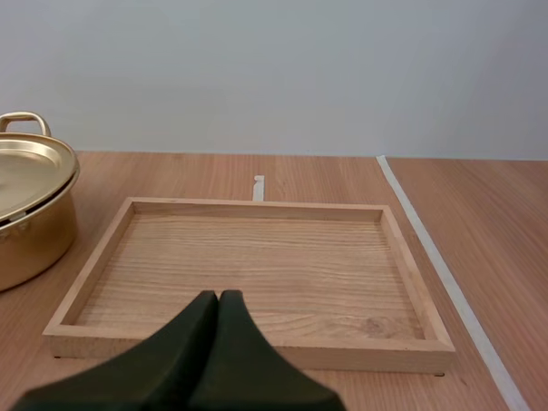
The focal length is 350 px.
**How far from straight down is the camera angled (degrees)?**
55

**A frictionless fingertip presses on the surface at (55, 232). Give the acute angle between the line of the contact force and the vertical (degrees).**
76

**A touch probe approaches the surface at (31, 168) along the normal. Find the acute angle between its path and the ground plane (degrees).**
80

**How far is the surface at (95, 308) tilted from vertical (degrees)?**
88

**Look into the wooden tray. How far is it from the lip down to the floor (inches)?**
0.6

